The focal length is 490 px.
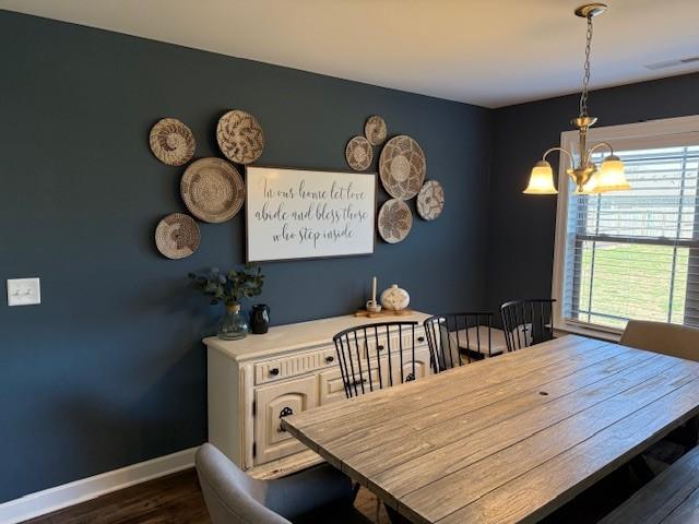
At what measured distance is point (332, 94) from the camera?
125 inches

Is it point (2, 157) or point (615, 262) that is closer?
point (2, 157)

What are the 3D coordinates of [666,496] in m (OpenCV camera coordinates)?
(1.09, 0.80, 1.69)

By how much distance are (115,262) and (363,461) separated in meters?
1.75

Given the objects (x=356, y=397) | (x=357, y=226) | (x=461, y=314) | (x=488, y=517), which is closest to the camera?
(x=488, y=517)

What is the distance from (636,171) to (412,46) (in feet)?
6.18

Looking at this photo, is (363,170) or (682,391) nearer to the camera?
(682,391)

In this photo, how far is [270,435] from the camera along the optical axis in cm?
263

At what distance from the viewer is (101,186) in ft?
8.06

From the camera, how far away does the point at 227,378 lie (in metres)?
2.62

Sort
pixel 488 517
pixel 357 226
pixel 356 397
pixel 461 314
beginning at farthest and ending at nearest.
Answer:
pixel 357 226 > pixel 461 314 > pixel 356 397 > pixel 488 517

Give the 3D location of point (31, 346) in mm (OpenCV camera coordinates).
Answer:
(-1522, 405, 2352)

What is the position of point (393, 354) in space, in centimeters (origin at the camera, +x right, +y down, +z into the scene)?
(28, 58, 307)

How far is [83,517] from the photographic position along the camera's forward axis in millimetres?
2402

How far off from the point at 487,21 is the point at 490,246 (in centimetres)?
238

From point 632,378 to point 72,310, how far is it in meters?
2.65

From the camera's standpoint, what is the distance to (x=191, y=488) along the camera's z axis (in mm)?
2660

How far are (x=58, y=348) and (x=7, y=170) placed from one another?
87 centimetres

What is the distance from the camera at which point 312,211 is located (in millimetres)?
3141

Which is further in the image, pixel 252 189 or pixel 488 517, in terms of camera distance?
pixel 252 189

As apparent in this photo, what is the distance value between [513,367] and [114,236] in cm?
208

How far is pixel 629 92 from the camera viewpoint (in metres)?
3.29

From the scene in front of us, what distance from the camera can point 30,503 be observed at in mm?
2393
